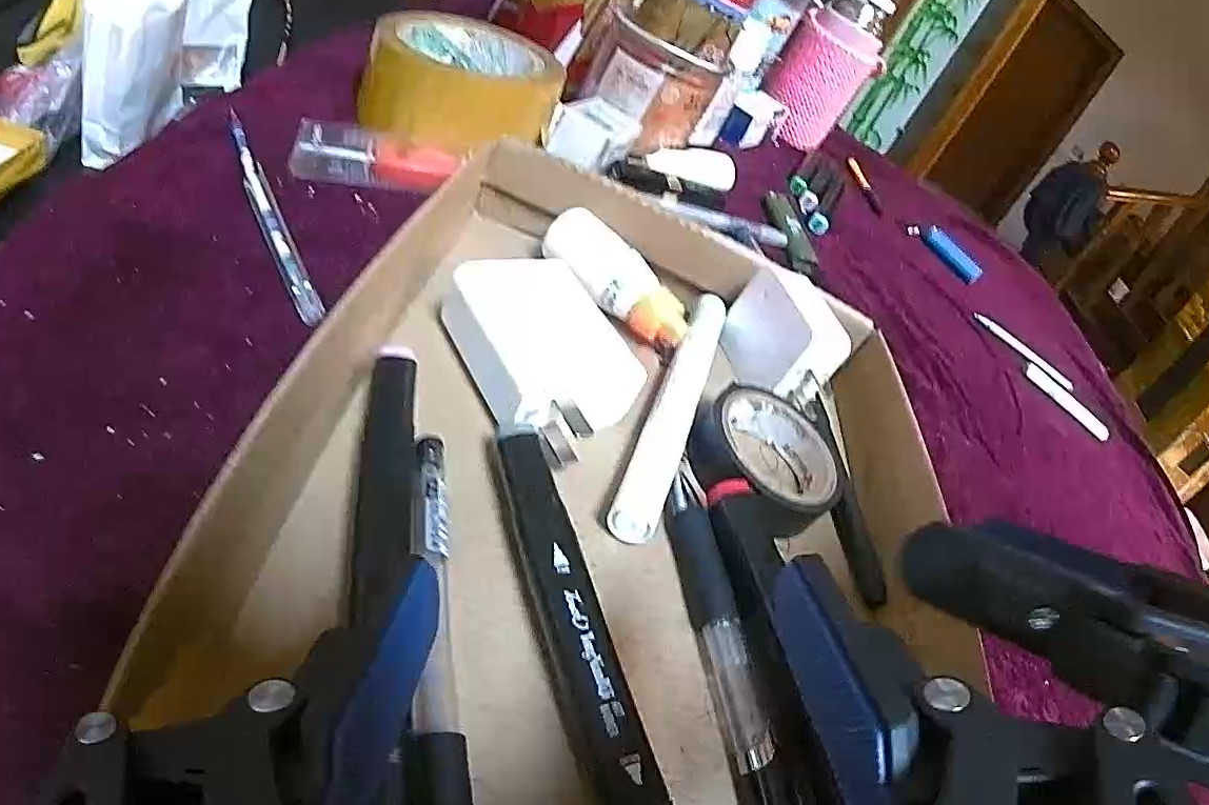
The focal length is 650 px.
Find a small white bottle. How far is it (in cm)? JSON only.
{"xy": [627, 290], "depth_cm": 25.5}
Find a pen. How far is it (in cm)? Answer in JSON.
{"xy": [440, 780], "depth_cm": 11.4}
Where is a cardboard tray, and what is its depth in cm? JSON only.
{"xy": [253, 580], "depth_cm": 13.4}
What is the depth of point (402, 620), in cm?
10.0
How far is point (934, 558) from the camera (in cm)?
12.8
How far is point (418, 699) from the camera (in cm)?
12.9
